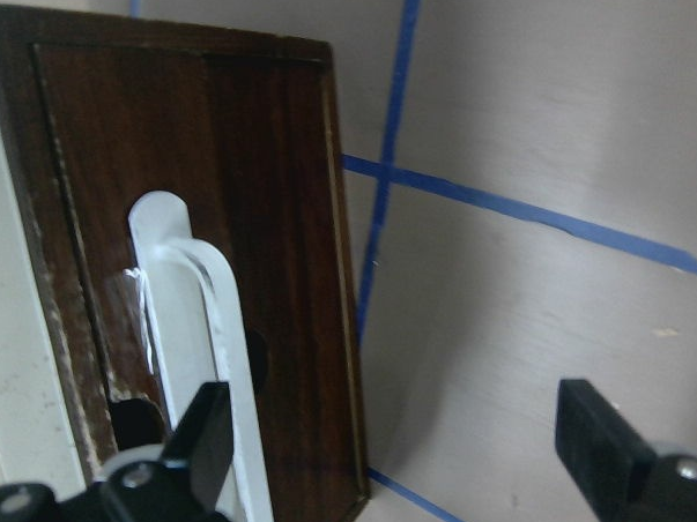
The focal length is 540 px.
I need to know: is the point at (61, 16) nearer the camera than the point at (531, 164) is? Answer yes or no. Yes.
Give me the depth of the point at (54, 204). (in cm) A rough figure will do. Roughly 20 cm.
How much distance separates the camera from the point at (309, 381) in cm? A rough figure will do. Roughly 35 cm.
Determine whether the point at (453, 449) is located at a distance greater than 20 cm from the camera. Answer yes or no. Yes.
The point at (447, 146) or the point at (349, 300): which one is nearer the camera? The point at (447, 146).
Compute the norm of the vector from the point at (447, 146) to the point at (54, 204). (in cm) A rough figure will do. Roughly 21 cm.
